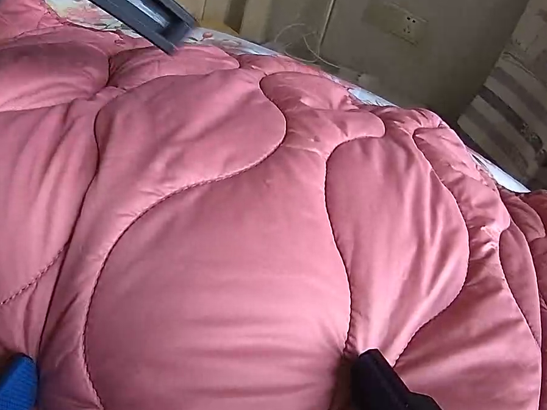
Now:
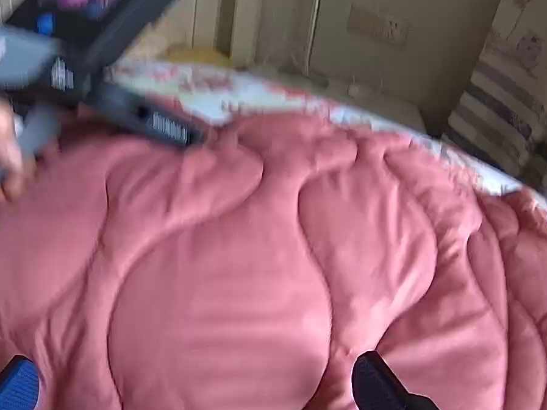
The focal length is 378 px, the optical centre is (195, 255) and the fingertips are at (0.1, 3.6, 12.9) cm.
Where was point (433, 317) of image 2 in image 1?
[464, 325]
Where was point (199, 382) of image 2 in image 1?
[191, 386]
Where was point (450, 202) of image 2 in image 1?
[484, 194]
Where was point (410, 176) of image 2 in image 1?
[442, 160]
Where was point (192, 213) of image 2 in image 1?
[199, 172]
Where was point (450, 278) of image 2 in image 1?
[483, 281]
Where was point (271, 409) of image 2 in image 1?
out of view
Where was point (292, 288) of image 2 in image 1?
[315, 277]
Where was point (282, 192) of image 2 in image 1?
[308, 158]
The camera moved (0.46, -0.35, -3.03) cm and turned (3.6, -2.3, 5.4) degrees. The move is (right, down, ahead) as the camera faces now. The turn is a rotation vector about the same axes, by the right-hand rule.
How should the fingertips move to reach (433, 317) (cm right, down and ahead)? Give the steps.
Match in image 1: (464, 325)
Lens distortion: too large to triangulate
Depth by eye ≈ 13.4 cm
Right of the camera ≈ 10.0 cm
Down from the camera ≈ 2.6 cm
From the fingertips = (right, down, depth) − fingertips = (10.0, 2.6, 13.4) − (0.1, 3.6, 12.9) = (9.9, -1.0, 0.5) cm
Is that point where the fingertips would close? no
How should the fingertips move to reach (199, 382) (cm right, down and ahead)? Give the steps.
Match in image 1: (191, 386)
Lens distortion: small
With the camera's turn undone = (191, 386) rotated by (-3.6, 2.3, -5.4) degrees = (220, 412)
Shift in y = 412 − 382 = 30 px
Pixels from centre = 412 − 255 = 157 px
Depth = (focal length × move down − pixels from centre × move ahead) ÷ shift = (378 × (-0.35) − 157 × (-3.03)) ÷ 30 = (-132.3 − (-475.71)) ÷ 30 = 343.41 ÷ 30 = 11.4 cm
Right of the camera = (x − centre x) × depth ÷ focal length = (199 − 195) × 11.4 ÷ 378 = 0.1 cm
Down from the camera = (y − centre y) × depth ÷ focal length = (382 − 255) × 11.4 ÷ 378 = 3.8 cm
From the fingertips = (right, down, depth) − fingertips = (0.1, 3.8, 11.4) − (0.1, 3.6, 12.9) = (0.0, 0.2, -1.5) cm
Is that point where the fingertips would close? yes
